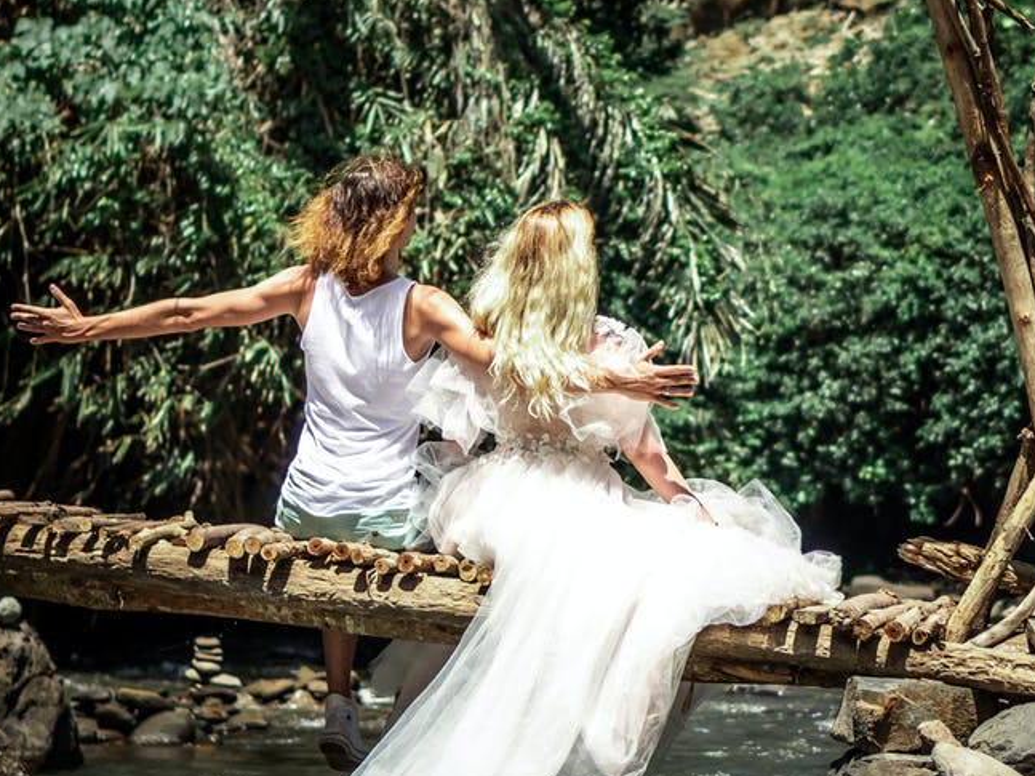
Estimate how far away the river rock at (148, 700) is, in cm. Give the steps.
Edge pixels: (114, 697), (175, 707)
Actual size ≈ 39.6 cm
Apparent size = sqrt((175 - 114)^2 + (707 - 697)^2) = 62 px
Focal length ≈ 1690 px
Depth = focal length * actual size / apparent size = 1690 * 39.6 / 62 = 1079.4 cm
